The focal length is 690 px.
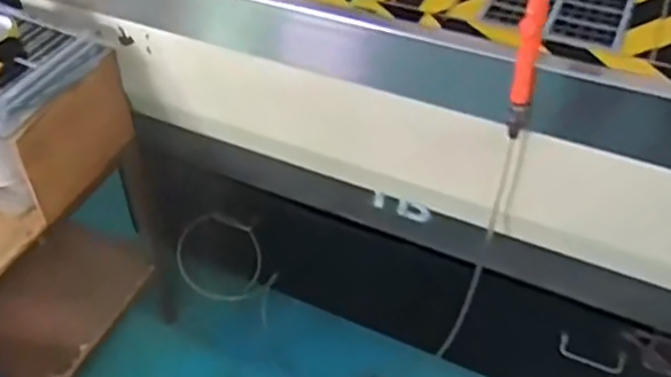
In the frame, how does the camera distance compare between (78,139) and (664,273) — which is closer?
(664,273)

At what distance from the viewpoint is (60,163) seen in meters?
1.095

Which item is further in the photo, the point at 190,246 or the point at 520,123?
the point at 190,246

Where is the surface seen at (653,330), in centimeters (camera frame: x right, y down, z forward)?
(51.6, 23.3, 121.5)

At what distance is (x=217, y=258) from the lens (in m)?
1.547

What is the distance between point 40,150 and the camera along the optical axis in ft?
3.467

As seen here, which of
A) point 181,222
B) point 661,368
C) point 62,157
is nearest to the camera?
point 62,157

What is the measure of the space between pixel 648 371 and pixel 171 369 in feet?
3.061

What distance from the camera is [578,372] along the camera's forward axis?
135.3 centimetres

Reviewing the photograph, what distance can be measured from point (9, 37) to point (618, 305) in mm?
1063

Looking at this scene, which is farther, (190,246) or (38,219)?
(190,246)

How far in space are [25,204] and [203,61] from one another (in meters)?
0.378

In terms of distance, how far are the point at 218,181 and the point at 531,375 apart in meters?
0.739

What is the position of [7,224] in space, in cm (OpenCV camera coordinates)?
(-53.9, 5.9, 109.0)

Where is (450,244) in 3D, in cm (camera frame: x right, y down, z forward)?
(19.5, 9.8, 124.3)

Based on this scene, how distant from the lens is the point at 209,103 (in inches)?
46.38

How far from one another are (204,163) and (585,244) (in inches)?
30.07

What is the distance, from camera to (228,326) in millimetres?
1581

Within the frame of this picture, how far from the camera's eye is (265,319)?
1602 millimetres

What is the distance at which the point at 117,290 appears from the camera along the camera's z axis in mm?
1431

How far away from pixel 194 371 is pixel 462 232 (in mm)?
710

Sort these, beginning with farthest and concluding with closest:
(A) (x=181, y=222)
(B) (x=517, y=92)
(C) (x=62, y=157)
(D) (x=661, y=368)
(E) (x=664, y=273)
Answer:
(A) (x=181, y=222) → (D) (x=661, y=368) → (C) (x=62, y=157) → (E) (x=664, y=273) → (B) (x=517, y=92)

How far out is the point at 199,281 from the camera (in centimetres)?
153.8
